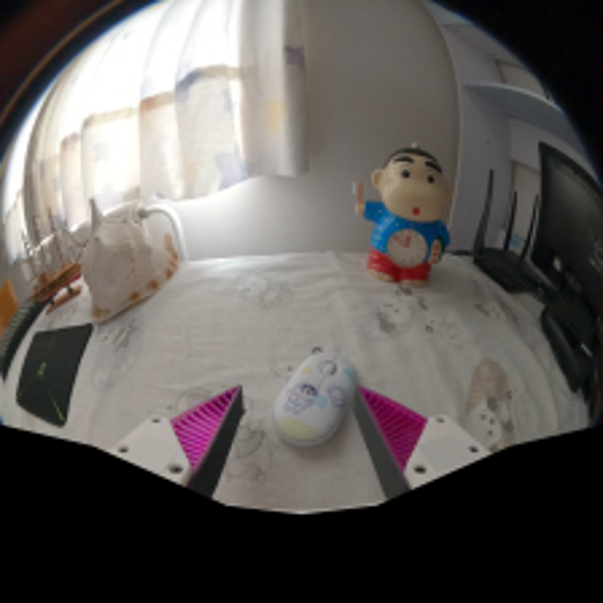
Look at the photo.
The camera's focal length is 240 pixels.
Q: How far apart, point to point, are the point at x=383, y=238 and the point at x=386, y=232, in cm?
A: About 1.0 centimeters.
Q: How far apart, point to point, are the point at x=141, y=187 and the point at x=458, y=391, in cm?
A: About 78.1 centimeters.
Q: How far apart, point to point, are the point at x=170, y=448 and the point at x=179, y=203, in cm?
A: About 69.7 centimeters.
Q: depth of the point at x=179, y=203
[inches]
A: About 23.1 inches.
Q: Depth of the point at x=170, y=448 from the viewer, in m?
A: About 0.071 meters.
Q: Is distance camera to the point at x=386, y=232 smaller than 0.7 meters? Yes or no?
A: Yes.
